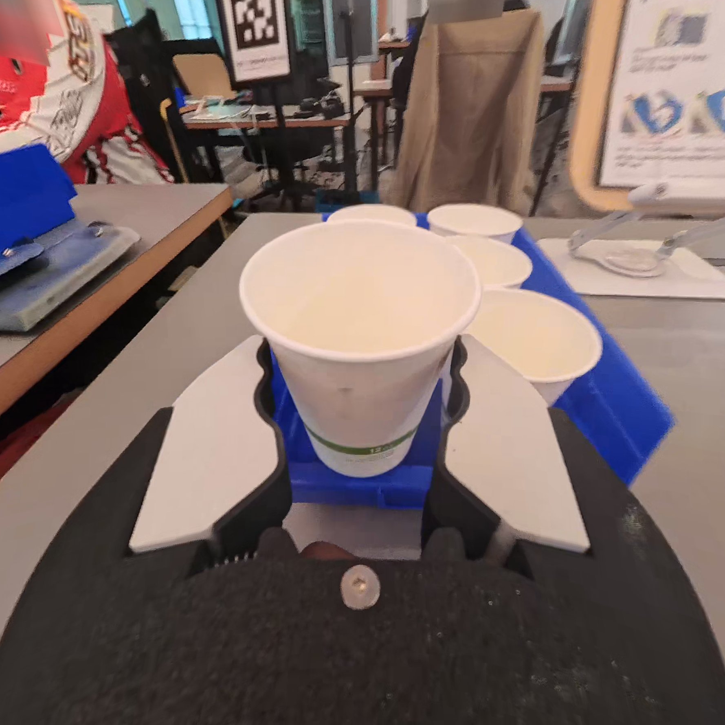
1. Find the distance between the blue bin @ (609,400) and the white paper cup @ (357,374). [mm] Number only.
183
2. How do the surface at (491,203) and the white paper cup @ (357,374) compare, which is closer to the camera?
white paper cup @ (357,374)
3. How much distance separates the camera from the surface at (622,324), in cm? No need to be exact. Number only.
38
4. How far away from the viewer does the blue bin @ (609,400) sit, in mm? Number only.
199
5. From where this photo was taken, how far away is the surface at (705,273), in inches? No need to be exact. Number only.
18
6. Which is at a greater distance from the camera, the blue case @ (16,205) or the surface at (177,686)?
blue case @ (16,205)
